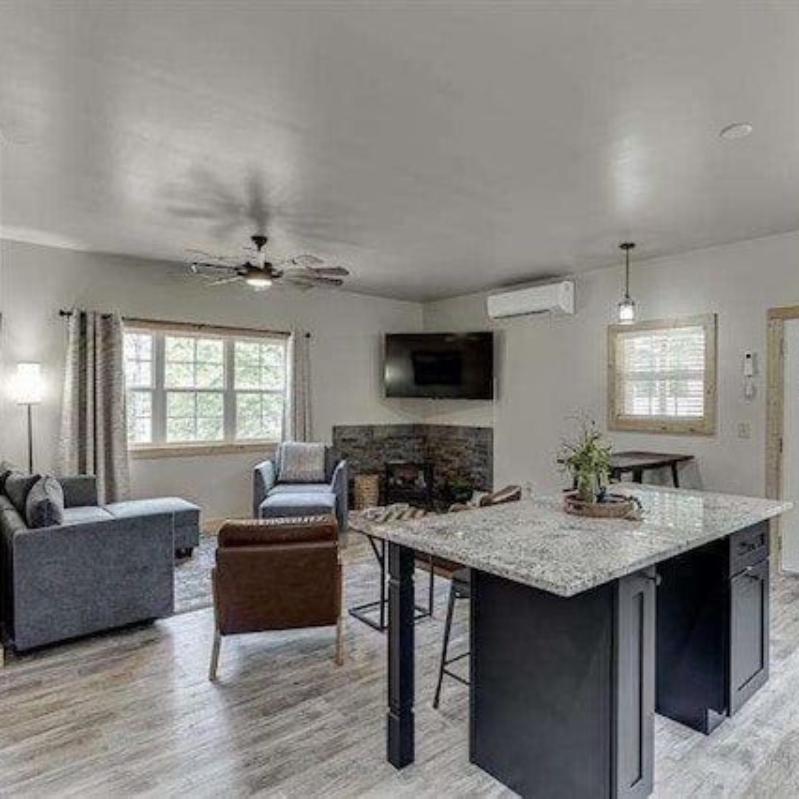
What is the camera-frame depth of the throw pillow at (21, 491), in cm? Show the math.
Edges: (37, 474), (18, 512)
Real size parallel to the image plane ≈ 26.9 cm
Size in pixels = √((37 − 18)² + (512 − 474)²) = 42 px
Focal length ≈ 580 px
Distance = focal length × real size / size in pixels = 580 × 26.9 / 42 = 371.5 cm
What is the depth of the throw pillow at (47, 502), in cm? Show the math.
Edges: (45, 475), (45, 528)
Real size parallel to the image plane ≈ 29.0 cm
Size in pixels = 528 − 475 = 53 px
Distance = focal length × real size / size in pixels = 580 × 29.0 / 53 = 317.4 cm
